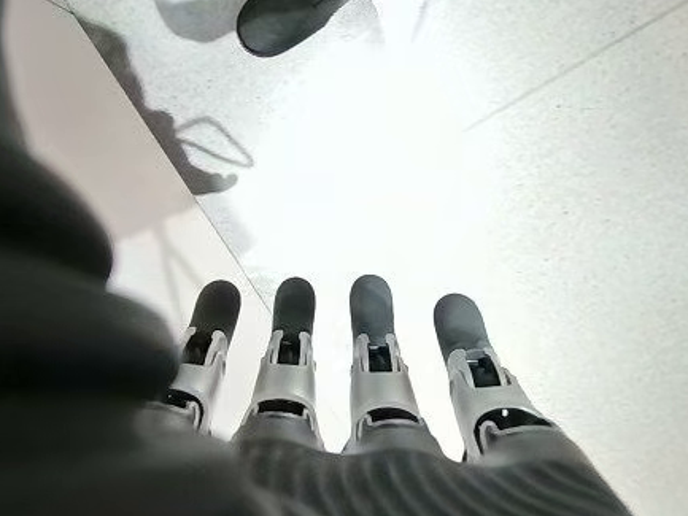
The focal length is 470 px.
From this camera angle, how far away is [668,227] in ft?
2.13

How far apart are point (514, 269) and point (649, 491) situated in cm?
42.1

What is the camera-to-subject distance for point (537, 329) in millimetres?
656

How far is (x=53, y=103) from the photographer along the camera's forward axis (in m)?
0.32

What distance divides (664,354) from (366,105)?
0.53 meters

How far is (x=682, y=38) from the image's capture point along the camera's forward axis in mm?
598

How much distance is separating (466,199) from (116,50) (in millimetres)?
434

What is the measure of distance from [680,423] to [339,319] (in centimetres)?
52.1

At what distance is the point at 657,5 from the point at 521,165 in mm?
216

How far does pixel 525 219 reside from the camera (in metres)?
0.62

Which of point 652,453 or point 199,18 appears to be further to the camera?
point 652,453

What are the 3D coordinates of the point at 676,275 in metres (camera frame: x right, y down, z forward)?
(0.429, 0.026, 0.666)

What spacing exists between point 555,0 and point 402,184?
9.80 inches

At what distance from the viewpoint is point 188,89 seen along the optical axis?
0.53 meters

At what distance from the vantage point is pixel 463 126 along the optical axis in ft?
1.92

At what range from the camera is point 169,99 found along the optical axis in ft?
1.74

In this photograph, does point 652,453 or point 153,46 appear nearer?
point 153,46

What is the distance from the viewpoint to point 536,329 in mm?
656

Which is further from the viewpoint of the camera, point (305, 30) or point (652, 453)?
point (652, 453)

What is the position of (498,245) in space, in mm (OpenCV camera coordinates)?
(192, -14, 625)

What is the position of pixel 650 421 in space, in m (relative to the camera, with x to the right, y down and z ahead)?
(0.435, 0.235, 0.706)
